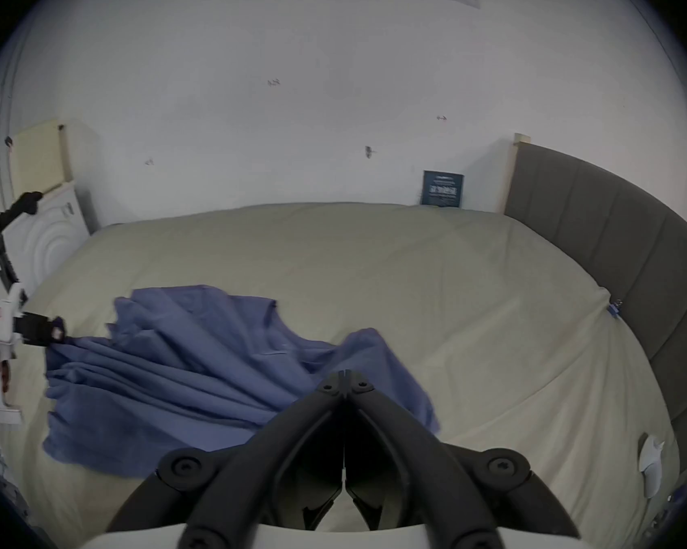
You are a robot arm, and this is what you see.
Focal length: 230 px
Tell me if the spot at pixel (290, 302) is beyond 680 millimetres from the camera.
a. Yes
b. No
b.
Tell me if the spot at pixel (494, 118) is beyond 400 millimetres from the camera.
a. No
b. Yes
b.
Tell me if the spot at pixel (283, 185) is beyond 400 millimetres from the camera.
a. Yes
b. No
a.
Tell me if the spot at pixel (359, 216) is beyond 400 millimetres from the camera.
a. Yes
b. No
a.
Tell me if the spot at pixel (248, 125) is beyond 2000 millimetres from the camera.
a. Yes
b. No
b.
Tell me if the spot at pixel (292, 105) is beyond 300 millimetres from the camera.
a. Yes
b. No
a.
